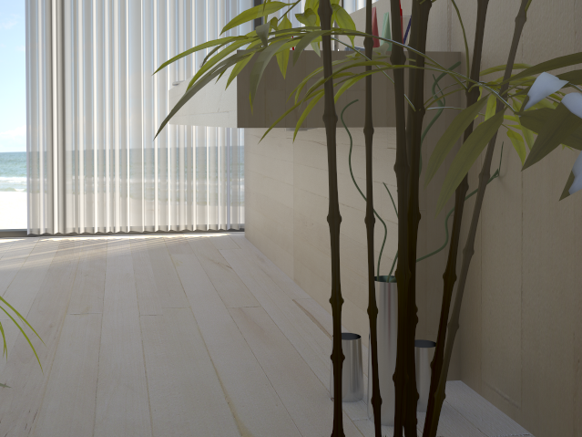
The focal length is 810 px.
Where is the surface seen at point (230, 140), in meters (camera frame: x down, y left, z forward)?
(-0.42, 0.32, 4.33)

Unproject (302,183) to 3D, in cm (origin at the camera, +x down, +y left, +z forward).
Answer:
(-13, -4, 293)

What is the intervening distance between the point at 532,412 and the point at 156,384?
0.83 meters

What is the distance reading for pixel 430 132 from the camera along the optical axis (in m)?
1.90

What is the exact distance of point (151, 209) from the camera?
424 centimetres

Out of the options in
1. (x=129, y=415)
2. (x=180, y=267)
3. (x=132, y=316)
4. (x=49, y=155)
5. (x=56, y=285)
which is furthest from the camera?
(x=49, y=155)

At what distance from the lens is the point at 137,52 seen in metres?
4.14

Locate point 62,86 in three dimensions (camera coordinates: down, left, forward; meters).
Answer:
(-0.68, 1.18, 4.06)

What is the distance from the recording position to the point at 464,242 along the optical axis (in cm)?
193

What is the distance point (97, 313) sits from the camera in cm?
260

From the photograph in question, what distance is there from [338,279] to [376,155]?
1.38m

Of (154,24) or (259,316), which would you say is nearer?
(259,316)

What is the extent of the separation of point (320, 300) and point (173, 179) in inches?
69.6

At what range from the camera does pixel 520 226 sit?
1661 millimetres

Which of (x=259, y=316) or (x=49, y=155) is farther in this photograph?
(x=49, y=155)

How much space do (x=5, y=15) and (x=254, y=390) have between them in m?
13.3

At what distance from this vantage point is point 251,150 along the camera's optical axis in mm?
4004

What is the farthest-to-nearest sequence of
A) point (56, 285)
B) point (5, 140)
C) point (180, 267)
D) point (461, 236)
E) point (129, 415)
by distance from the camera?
point (5, 140), point (180, 267), point (56, 285), point (461, 236), point (129, 415)

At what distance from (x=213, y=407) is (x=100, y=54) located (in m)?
2.77

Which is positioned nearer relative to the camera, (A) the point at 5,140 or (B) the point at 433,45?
(B) the point at 433,45

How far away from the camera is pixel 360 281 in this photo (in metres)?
2.28

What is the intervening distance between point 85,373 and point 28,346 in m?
0.31

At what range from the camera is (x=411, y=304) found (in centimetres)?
81
